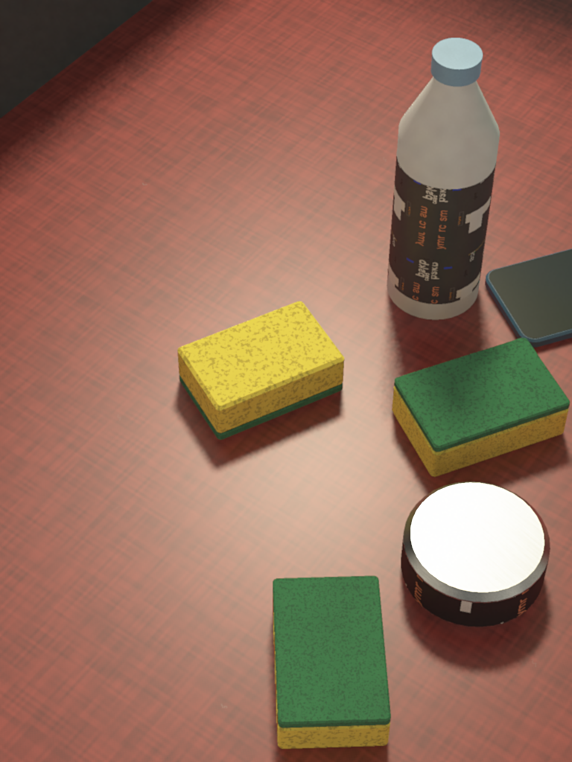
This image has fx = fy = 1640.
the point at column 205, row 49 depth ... 129.5cm.
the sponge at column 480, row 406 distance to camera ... 101.6cm.
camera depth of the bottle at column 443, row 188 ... 101.6cm.
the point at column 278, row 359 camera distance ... 103.9cm.
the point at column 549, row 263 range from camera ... 113.0cm.
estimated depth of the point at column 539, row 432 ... 102.8cm.
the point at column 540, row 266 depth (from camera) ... 112.8cm.
